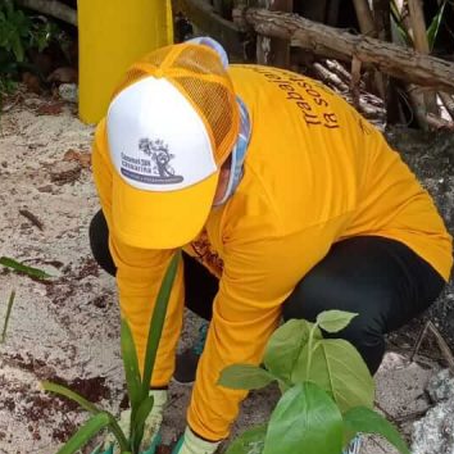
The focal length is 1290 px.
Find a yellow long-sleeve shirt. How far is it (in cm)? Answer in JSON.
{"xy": [275, 227], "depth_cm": 197.2}
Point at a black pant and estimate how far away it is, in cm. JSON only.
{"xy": [330, 286], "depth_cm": 211.2}
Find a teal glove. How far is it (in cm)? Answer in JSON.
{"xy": [113, 449], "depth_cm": 231.5}
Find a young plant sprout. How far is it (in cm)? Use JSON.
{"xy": [107, 417], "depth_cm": 209.3}
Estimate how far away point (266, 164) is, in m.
1.973
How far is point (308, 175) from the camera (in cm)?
199.6
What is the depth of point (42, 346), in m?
2.559
